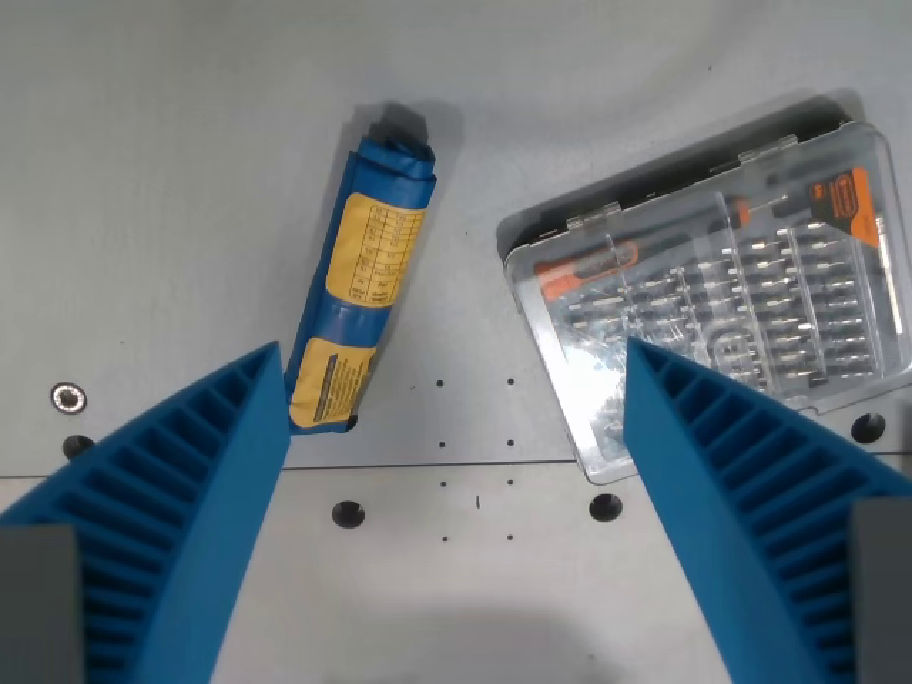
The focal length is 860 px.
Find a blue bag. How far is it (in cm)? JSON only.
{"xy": [359, 271], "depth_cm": 37.9}
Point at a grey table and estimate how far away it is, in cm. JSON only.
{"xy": [171, 171], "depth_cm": 39.0}
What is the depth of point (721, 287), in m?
0.398
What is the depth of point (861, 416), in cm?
45.1
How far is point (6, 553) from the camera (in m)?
0.091
